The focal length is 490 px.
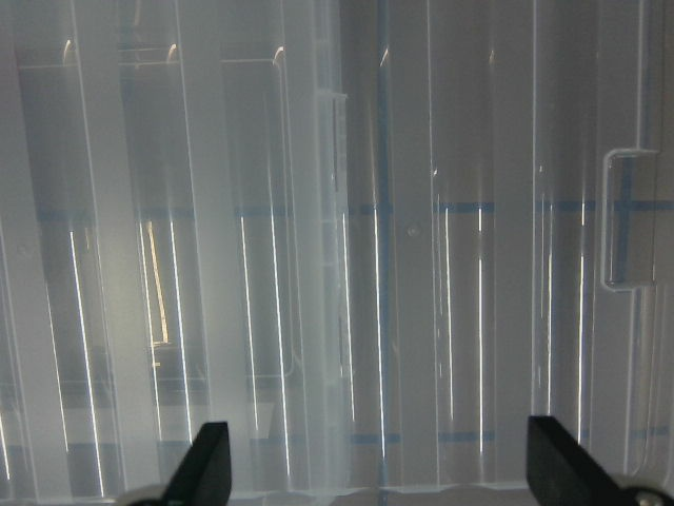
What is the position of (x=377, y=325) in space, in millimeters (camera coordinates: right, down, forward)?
(40, 72, 496)

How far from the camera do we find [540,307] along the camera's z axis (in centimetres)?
49.5

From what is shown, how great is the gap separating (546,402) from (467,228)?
0.672ft

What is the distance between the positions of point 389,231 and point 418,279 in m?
0.06

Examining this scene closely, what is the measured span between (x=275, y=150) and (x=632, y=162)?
345mm

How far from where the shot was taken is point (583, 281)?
49.2cm

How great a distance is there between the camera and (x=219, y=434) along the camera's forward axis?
13.7cm

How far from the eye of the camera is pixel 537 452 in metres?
0.14

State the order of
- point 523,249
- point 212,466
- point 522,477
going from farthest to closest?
1. point 522,477
2. point 523,249
3. point 212,466

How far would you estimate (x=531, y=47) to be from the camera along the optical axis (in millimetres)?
456

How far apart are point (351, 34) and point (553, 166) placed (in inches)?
9.05

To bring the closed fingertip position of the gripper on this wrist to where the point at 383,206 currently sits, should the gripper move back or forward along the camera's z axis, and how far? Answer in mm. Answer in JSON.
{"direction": "forward", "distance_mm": 316}

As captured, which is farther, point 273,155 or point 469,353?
point 469,353

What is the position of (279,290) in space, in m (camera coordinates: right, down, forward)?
(-0.058, 0.036, 0.486)

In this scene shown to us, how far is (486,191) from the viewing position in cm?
47.6

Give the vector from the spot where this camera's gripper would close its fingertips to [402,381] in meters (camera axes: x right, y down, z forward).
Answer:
(0.055, 0.073, 0.346)

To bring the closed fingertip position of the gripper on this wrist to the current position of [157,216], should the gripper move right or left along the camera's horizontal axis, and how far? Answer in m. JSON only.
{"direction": "left", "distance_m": 0.187}

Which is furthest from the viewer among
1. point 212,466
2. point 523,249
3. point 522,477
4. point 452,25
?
point 522,477

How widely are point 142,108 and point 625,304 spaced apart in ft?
1.67

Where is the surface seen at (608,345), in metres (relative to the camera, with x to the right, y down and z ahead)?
(0.278, 0.093, 0.503)

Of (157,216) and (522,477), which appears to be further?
(522,477)

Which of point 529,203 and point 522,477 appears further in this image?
point 522,477

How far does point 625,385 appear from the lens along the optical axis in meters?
0.51

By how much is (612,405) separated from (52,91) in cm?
63.7

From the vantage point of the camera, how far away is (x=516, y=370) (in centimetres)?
50.6

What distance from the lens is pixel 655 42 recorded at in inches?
17.95

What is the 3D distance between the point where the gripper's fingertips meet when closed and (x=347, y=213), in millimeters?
331
